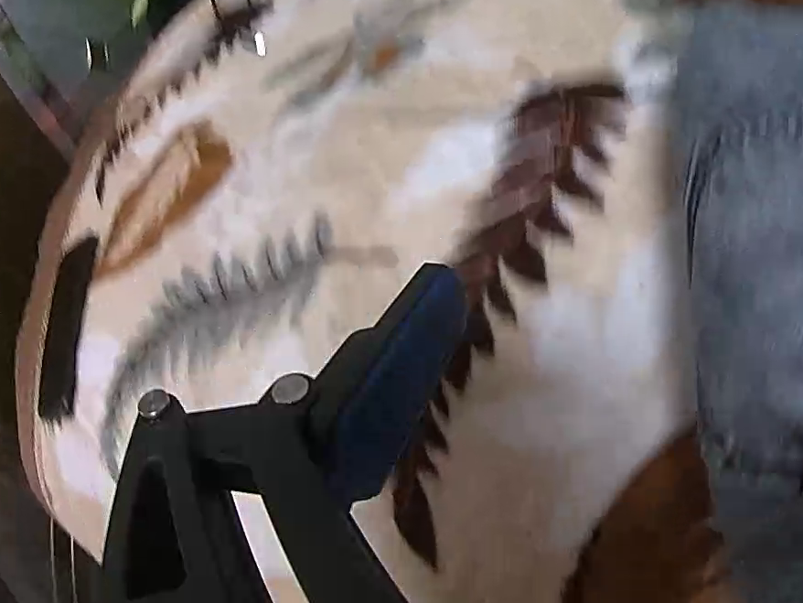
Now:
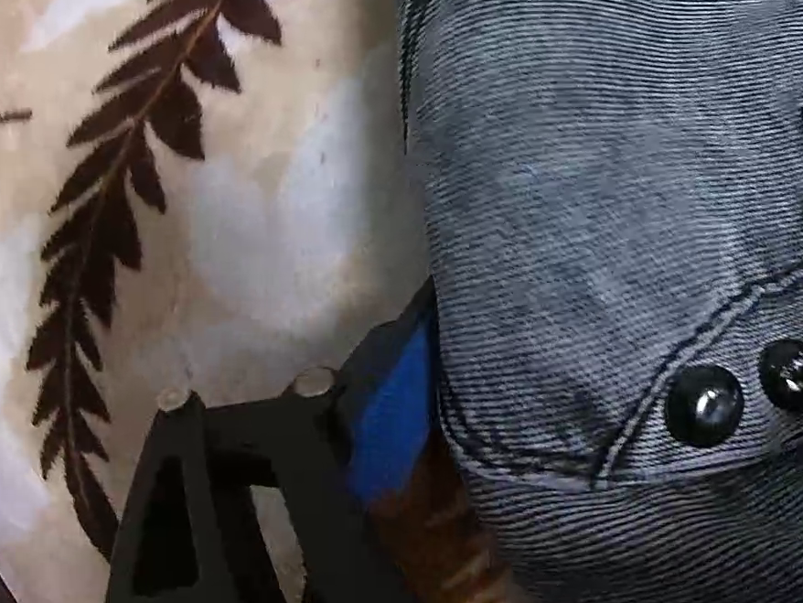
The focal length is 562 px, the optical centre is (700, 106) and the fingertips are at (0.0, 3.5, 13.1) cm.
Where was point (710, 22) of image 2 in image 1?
out of view
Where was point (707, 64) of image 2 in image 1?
out of view
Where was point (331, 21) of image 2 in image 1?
[637, 188]
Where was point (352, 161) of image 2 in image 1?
[662, 287]
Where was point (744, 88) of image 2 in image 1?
out of view
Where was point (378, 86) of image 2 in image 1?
[674, 238]
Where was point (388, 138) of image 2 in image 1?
[688, 270]
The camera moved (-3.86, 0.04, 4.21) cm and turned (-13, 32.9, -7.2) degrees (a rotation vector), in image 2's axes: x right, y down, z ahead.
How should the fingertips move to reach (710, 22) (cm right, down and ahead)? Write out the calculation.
Match in image 1: out of view, so can't triangulate
Depth by eye ≈ 12.5 cm
Right of the camera = (x − centre x) × depth ÷ focal length = (710 − 700) × 12.5 ÷ 562 = 0.2 cm
Down from the camera = (y − centre y) × depth ÷ focal length = (22 − 106) × 12.5 ÷ 562 = -1.9 cm
Offset = (right, down, depth) − fingertips = (0.2, -1.9, 12.5) − (0.0, 3.5, 13.1) = (0.2, -5.4, -0.6) cm
Would closing now pinch that exact spot? no
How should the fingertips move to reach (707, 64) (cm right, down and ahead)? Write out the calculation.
Match in image 1: out of view, so can't triangulate
Depth by eye ≈ 11.9 cm
Right of the camera = (x − centre x) × depth ÷ focal length = (707 − 700) × 11.9 ÷ 562 = 0.1 cm
Down from the camera = (y − centre y) × depth ÷ focal length = (64 − 106) × 11.9 ÷ 562 = -0.9 cm
Offset = (right, down, depth) − fingertips = (0.1, -0.9, 11.9) − (0.0, 3.5, 13.1) = (0.1, -4.4, -1.2) cm
Would closing now pinch that exact spot? no
